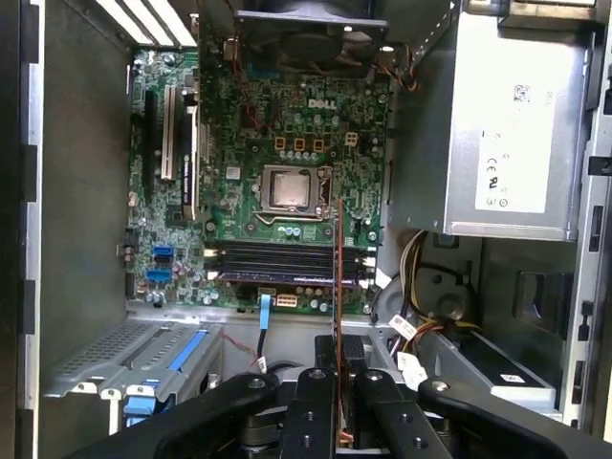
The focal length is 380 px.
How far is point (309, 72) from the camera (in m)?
0.308
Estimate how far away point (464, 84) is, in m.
0.220
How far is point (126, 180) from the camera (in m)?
0.361
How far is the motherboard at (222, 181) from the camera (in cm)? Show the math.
Physical size ≈ 24.4 cm
Edge pixels: (129, 176), (382, 191)
Apparent size = √((382 − 129)² + (191 − 176)²) = 253 px
Distance from the camera = focal length × physical size ÷ apparent size = 380 × 24.4 ÷ 253 = 36.6 cm
